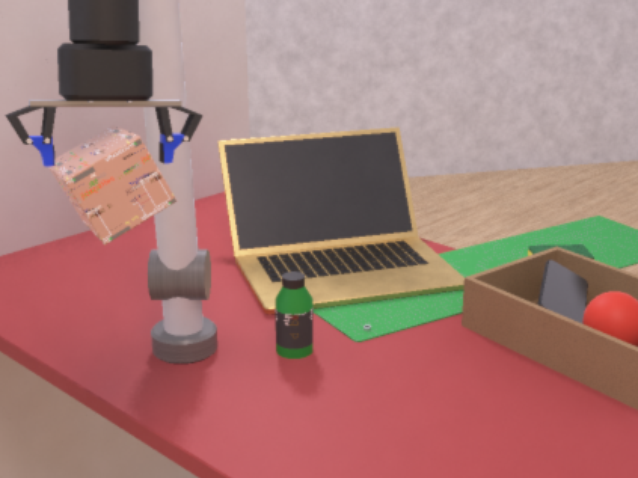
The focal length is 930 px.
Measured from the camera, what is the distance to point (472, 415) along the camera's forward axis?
1.108 metres

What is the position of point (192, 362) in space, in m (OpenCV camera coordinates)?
(-0.168, 0.164, 1.234)

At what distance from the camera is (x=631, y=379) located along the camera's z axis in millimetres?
1116

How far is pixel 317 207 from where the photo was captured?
1.613 meters

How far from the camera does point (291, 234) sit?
1592 mm

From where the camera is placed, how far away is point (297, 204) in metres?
1.606

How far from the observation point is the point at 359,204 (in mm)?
1633

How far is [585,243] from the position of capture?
5.389 ft

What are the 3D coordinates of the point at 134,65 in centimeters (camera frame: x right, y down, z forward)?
(-16.0, -15.1, 82.0)

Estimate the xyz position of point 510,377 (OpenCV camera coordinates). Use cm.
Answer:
(24.7, 17.9, 119.5)

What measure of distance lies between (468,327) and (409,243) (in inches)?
12.33

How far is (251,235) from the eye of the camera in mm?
1574

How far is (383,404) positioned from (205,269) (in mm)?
291

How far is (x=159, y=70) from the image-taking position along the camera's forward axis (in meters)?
1.084
